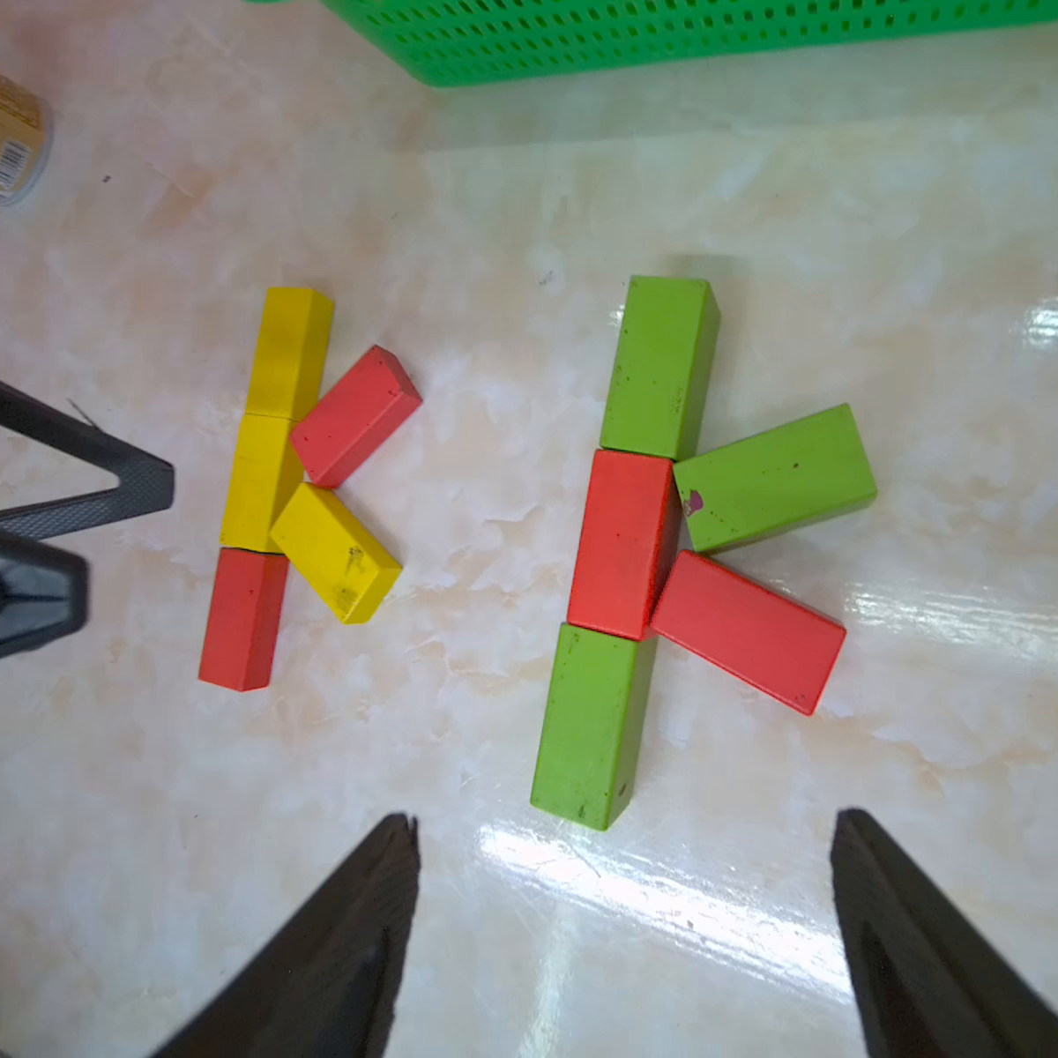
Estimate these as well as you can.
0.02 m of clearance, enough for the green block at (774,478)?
No.
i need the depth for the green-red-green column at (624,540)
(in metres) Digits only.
0.204
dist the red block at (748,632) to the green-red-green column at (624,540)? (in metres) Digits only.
0.050
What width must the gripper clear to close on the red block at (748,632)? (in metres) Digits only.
0.028
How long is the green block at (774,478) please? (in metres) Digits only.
0.059
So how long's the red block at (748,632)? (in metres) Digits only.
0.057
